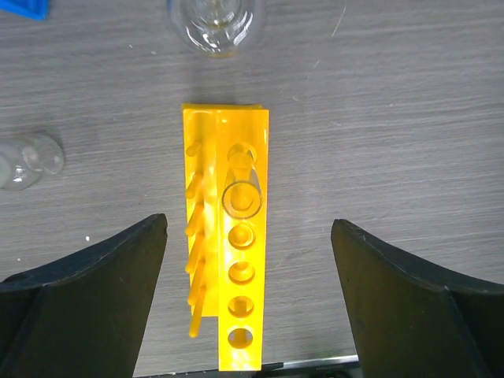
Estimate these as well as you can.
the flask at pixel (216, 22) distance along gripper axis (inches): 6.5
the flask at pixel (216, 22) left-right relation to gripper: left
